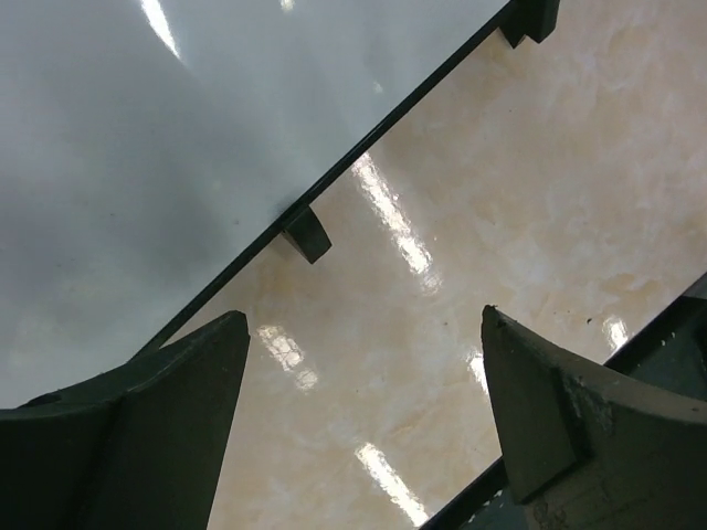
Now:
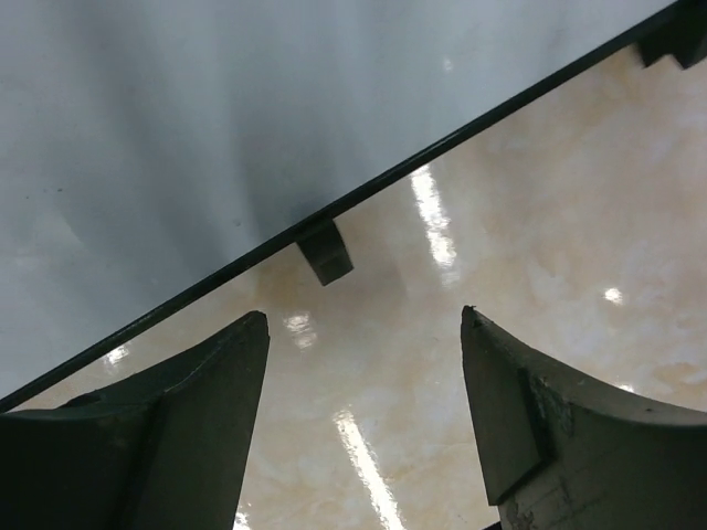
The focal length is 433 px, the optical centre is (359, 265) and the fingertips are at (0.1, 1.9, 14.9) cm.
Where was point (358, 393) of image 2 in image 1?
[362, 356]
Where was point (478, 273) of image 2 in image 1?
[433, 233]
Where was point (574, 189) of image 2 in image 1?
[490, 151]
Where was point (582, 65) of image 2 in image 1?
[463, 53]
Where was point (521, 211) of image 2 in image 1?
[453, 177]
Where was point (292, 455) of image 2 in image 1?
[320, 423]
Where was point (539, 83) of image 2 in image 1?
[434, 73]
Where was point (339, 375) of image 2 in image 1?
[343, 342]
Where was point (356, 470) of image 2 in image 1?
[377, 425]
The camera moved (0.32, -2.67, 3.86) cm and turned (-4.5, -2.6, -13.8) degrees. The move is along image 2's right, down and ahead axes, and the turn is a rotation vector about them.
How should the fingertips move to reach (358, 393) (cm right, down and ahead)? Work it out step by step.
Match in image 1: (362, 356)
Lens distortion: small
Corrected for the turn = (362, 356) rotated by (4.5, 2.6, 13.8) degrees = (364, 322)
Parallax in y = 322 − 393 = -71 px
Pixels from centre = 322 − 265 = 57 px
Depth = (focal length × move down − pixels from centre × move ahead) ÷ parallax = (433 × (-2.67) − 57 × 3.86) ÷ (-71) = (-1156.11 − 220.02) ÷ (-71) = -1376.13 ÷ (-71) = 19.4 cm
Right of the camera = (x − centre x) × depth ÷ focal length = (358 − 359) × 19.4 ÷ 433 = 0.0 cm
Down from the camera = (y − centre y) × depth ÷ focal length = (393 − 265) × 19.4 ÷ 433 = 5.7 cm
Offset = (right, down, depth) − fingertips = (0.0, 5.7, 19.4) − (0.1, 1.9, 14.9) = (-0.1, 3.8, 4.5) cm
Would closing now pinch that exact spot? no
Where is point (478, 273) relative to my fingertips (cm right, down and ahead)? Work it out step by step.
Match in image 1: (433, 233)
Lens distortion: small
Corrected for the turn = (433, 233) rotated by (4.5, 2.6, 13.8) degrees = (464, 220)
Parallax in y = 220 − 273 = -53 px
Pixels from centre = 220 − 265 = -45 px
Depth = (focal length × move down − pixels from centre × move ahead) ÷ parallax = (433 × (-2.67) − (-45) × 3.86) ÷ (-53) = (-1156.11 − (-173.7)) ÷ (-53) = -982.41 ÷ (-53) = 18.5 cm
Right of the camera = (x − centre x) × depth ÷ focal length = (478 − 359) × 18.5 ÷ 433 = 5.1 cm
Down from the camera = (y − centre y) × depth ÷ focal length = (273 − 265) × 18.5 ÷ 433 = 0.3 cm
Offset = (right, down, depth) − fingertips = (5.1, 0.3, 18.5) − (0.1, 1.9, 14.9) = (5.0, -1.6, 3.6) cm
Would closing now pinch that exact spot? no
